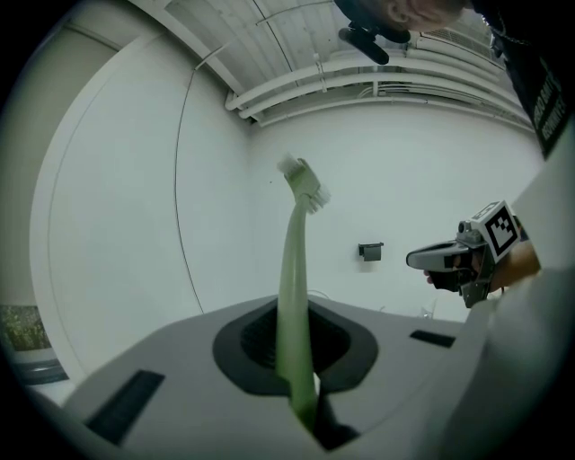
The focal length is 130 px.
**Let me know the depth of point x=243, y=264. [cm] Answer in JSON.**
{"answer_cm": 118.0}

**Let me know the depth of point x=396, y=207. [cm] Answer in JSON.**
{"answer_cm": 93.6}

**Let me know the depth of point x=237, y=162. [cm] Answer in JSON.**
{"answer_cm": 121.4}

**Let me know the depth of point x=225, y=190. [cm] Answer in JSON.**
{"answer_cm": 106.4}

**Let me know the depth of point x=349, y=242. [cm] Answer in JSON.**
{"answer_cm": 105.5}

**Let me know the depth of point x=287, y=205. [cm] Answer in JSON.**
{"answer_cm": 124.5}

